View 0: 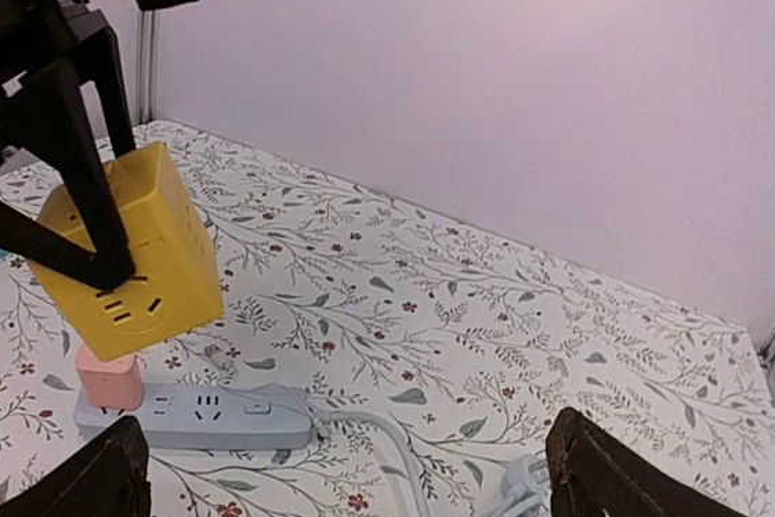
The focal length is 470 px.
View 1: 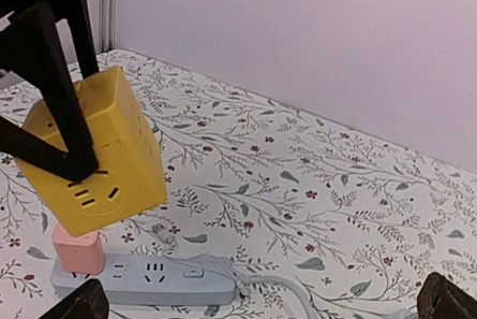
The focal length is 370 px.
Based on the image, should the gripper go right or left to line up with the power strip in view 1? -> left
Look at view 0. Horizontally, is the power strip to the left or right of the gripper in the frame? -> left
